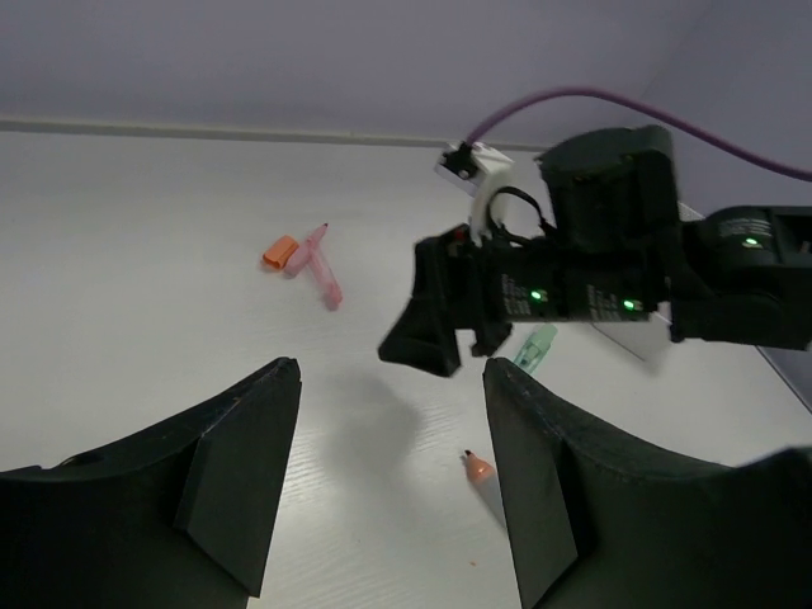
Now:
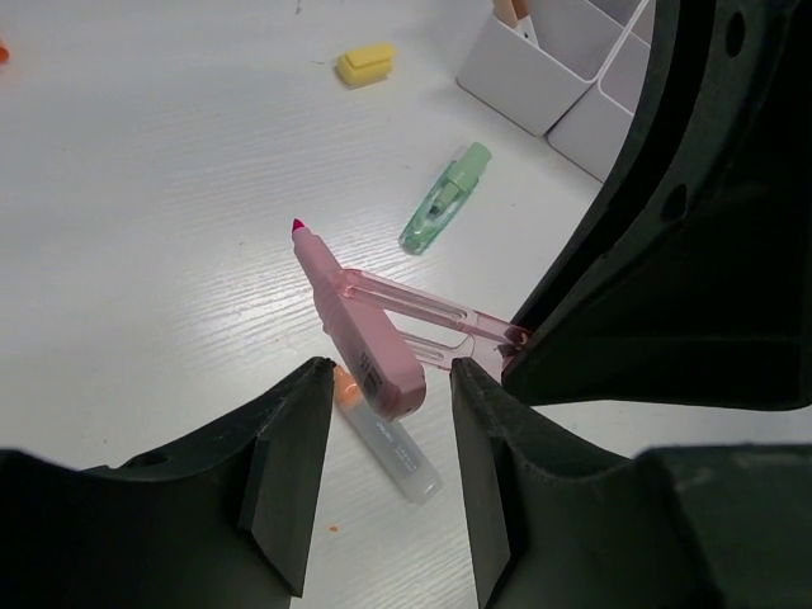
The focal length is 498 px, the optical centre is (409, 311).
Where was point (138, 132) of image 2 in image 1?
[351, 304]
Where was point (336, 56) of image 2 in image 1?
hidden
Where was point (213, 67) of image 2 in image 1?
[389, 269]
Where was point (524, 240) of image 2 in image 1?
[583, 387]
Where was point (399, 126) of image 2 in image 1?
hidden
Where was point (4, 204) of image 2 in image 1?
[283, 339]
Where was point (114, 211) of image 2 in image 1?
[339, 347]
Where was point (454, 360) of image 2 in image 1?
on the gripper
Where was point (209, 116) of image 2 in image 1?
[389, 297]
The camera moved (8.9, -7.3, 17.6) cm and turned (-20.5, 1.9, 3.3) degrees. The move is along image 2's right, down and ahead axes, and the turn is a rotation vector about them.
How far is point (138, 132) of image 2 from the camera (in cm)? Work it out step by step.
Same point in image 1: (351, 304)
Lens distortion: small
Corrected for the turn = (351, 304) rotated by (20.5, -1.9, -3.3) degrees = (323, 121)
Shift in x = 323 − 138 = 185 px
Pixels from centre = 323 − 409 = -86 px
Depth = (focal length × move right − pixels from centre × move ahead) ÷ shift = (498 × 8.9 − (-86) × 17.6) ÷ 185 = (4432.2 − (-1513.6)) ÷ 185 = 5945.8 ÷ 185 = 32.1 cm
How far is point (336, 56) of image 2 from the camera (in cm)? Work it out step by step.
Same point in image 1: hidden, so can't triangulate
Estimated depth ≈ 38.5 cm
